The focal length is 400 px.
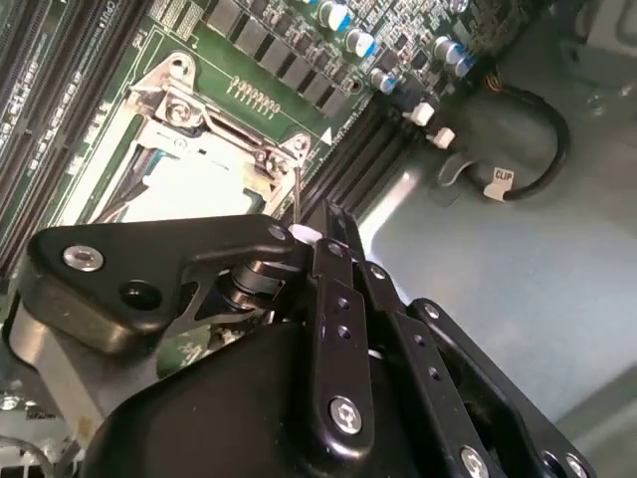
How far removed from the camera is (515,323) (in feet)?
0.502

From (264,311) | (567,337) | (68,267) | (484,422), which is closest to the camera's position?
(68,267)

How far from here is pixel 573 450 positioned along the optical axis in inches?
3.24

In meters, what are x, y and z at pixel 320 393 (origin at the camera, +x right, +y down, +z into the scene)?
(0.001, 0.025, 0.064)

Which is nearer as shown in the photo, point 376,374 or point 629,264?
point 376,374

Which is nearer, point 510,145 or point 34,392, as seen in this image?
point 34,392

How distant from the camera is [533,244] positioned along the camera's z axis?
156mm

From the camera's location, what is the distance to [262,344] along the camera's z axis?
0.254ft

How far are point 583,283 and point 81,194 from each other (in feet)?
0.603

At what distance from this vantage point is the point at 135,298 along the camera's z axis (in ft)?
0.232

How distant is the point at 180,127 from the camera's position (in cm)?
13.6

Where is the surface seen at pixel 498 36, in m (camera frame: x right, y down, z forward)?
(0.081, -0.091, 0.175)

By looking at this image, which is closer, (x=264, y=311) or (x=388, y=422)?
(x=388, y=422)

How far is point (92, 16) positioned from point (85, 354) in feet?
0.325

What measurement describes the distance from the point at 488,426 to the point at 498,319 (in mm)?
77

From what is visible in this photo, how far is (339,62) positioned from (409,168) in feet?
0.242

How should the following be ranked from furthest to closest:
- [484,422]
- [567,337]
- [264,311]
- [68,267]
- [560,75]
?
1. [560,75]
2. [567,337]
3. [264,311]
4. [484,422]
5. [68,267]

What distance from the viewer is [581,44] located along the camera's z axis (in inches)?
5.41

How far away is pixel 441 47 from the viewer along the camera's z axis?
16.3cm

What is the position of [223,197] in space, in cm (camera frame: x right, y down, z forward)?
(-3.8, -1.7, 16.0)

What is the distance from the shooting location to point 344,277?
106 mm

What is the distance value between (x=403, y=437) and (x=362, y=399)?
0.038 ft

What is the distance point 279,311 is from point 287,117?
0.083 m
